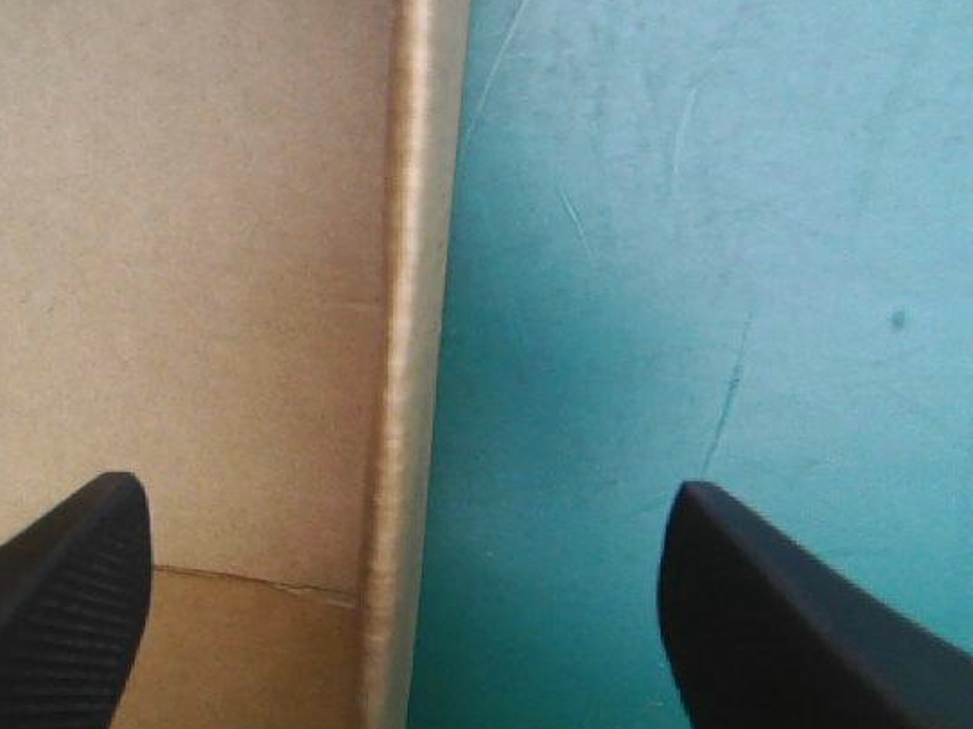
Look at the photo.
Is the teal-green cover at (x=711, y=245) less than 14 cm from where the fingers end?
Yes.
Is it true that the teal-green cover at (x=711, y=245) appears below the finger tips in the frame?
No.
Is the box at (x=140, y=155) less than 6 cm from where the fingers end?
No.
